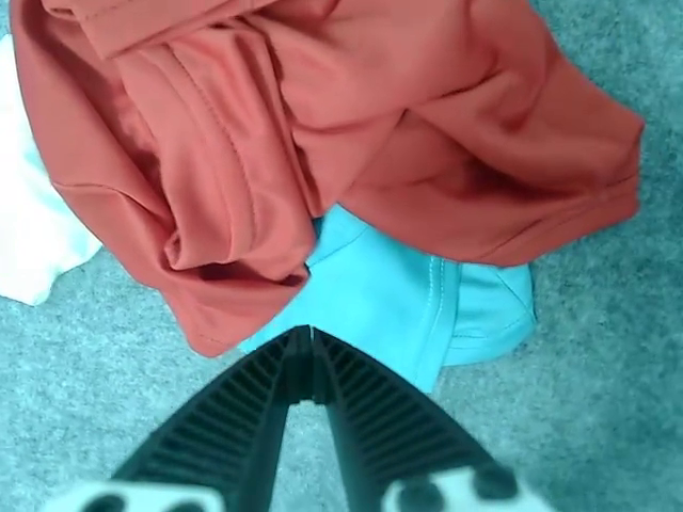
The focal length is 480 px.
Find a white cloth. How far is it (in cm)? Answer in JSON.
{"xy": [27, 229], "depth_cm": 23.4}
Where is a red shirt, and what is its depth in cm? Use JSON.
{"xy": [320, 128], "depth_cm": 16.1}
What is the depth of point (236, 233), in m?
0.167
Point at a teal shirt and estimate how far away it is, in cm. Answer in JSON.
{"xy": [394, 299], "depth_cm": 21.2}
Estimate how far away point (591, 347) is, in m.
0.244
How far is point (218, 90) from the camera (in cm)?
15.1
